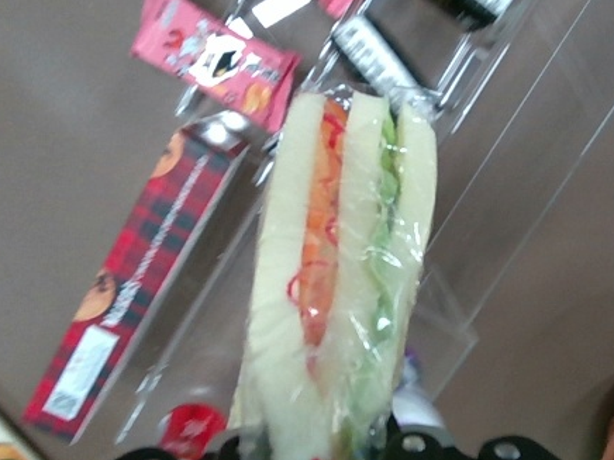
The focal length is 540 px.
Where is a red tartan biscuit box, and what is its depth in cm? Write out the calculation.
Position in the image: (190, 175)
Edge pixels: (103, 267), (156, 296)
Size in pixels = sqrt((156 - 103)^2 + (296 - 267)^2) = 60 px
Physical size: about 3.9 cm
Distance from the camera = focal length * physical size / size in pixels = 540 * 3.9 / 60 = 35.1 cm
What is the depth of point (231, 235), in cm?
45.2
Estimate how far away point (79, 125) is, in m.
0.441
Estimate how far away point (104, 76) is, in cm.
43.3
